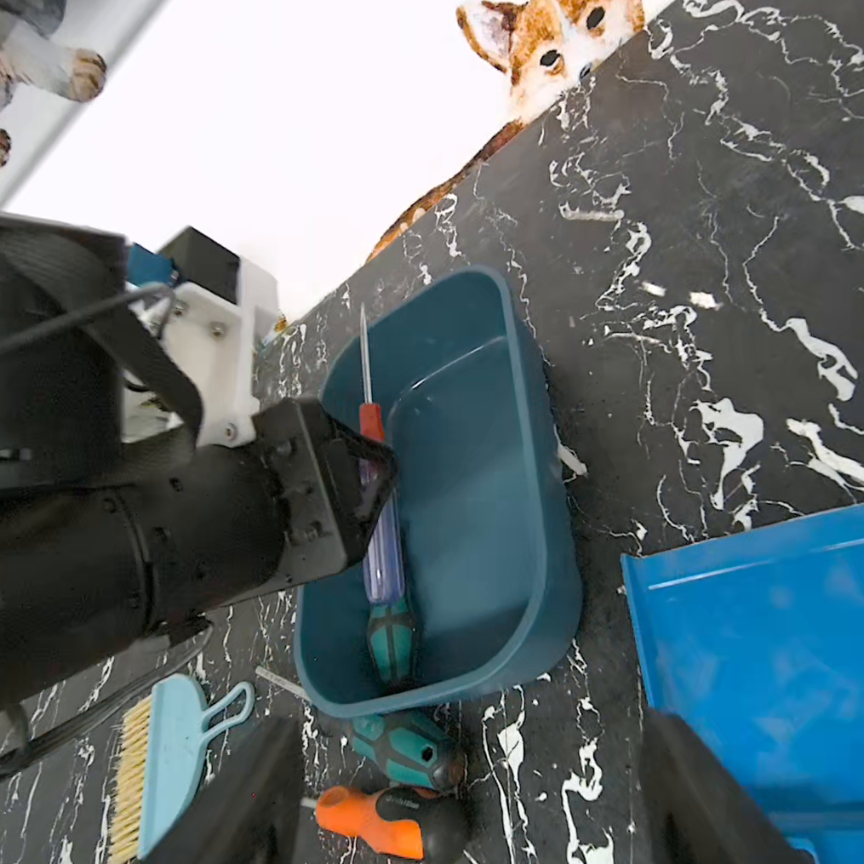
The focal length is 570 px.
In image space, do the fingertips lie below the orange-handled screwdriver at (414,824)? no
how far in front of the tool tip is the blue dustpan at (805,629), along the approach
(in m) 0.115
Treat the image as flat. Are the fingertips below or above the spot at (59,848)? above
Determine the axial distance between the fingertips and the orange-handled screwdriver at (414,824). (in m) 0.103
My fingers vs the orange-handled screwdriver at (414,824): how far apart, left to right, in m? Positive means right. -0.029
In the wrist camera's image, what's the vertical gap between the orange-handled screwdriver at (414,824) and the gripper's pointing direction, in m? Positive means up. -0.199
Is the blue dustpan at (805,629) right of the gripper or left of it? right
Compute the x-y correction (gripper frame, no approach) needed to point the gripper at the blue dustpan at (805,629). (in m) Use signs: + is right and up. [0.137, -0.091]
